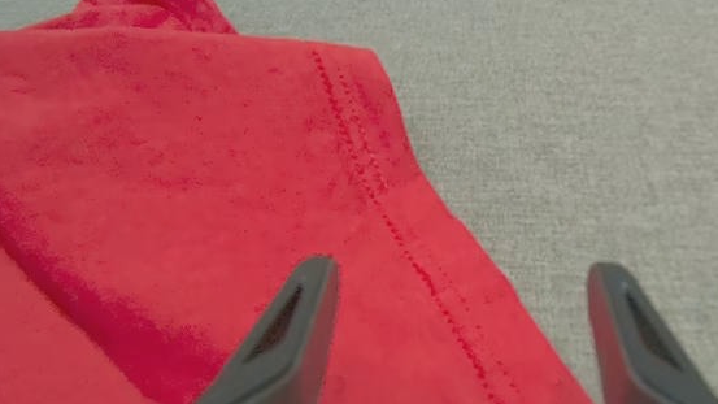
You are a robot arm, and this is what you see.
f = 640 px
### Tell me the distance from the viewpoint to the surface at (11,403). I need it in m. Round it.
I'd estimate 0.12 metres.

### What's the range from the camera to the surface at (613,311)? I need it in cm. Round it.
The camera is 9 centimetres from the surface at (613,311).

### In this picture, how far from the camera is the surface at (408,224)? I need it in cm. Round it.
Estimated at 16 centimetres.

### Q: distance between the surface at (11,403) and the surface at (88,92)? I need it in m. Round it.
Roughly 0.08 metres.

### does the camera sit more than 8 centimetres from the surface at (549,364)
yes

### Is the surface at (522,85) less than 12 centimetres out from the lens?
no

